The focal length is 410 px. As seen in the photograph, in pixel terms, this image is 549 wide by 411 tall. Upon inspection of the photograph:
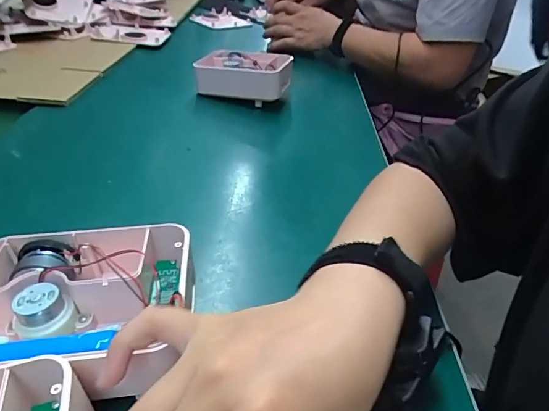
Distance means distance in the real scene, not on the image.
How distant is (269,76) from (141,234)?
0.344 meters

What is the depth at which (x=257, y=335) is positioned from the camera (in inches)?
6.53

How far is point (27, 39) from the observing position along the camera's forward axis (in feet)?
2.313

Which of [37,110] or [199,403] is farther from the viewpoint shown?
[37,110]

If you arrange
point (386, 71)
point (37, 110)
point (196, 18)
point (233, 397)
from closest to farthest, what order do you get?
point (233, 397), point (37, 110), point (386, 71), point (196, 18)

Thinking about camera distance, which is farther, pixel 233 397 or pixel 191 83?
pixel 191 83

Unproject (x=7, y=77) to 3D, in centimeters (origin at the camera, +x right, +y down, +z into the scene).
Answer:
(-39.1, -18.7, 60.3)

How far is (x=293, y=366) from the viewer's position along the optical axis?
14.7 cm

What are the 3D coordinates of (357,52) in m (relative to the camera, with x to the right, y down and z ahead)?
(0.152, -0.279, 0.746)

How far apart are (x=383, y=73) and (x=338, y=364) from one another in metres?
0.707

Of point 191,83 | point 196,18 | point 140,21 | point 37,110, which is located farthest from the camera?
point 196,18

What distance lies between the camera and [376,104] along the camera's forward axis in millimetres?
797

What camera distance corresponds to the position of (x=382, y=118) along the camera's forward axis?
78.2cm

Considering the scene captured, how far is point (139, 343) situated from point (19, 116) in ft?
1.559

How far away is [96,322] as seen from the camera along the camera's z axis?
25.0cm

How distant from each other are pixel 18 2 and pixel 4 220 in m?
0.590

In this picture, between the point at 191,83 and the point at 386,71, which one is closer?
the point at 191,83

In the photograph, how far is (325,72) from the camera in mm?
730

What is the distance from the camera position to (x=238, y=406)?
0.449 feet

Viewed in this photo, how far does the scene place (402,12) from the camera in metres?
0.665

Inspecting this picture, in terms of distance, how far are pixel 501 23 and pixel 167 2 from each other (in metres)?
0.774

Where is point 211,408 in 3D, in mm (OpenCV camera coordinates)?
(-22, 71, 142)

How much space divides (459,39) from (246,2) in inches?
28.50
